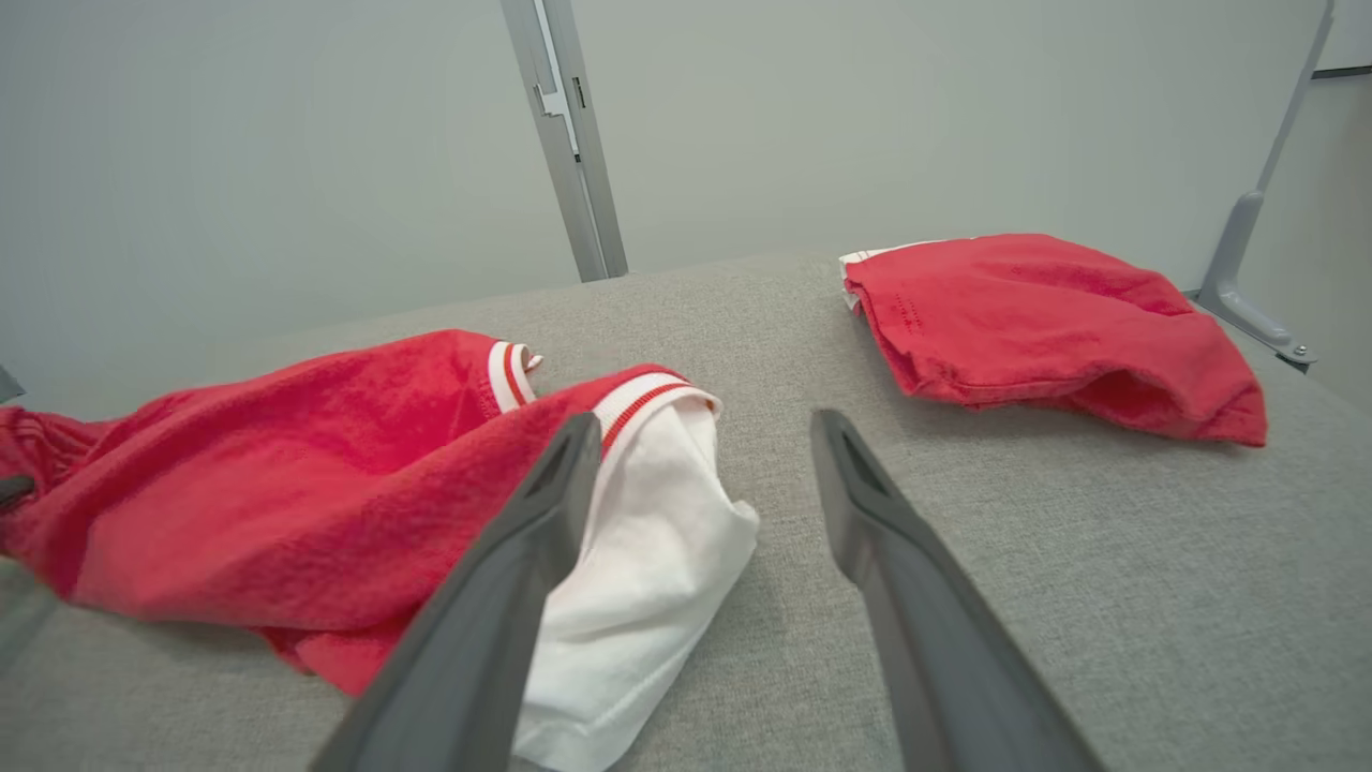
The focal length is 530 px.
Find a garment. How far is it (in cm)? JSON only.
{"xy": [269, 507], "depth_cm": 21.5}
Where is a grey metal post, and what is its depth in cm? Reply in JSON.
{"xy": [1222, 298], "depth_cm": 83.6}
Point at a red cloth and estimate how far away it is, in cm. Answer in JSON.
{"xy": [1026, 320], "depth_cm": 23.6}
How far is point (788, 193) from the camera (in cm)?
73.8
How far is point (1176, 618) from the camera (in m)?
0.17
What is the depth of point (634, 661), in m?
0.16
